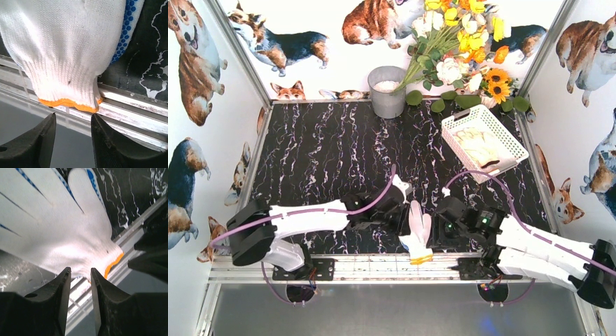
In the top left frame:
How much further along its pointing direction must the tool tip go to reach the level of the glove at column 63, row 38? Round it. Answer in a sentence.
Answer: The gripper's remaining advance to be level with the glove at column 63, row 38 is 6 cm.
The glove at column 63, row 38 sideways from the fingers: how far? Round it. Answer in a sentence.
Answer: The left/right displacement of the glove at column 63, row 38 relative to the tool tip is 1 cm left.
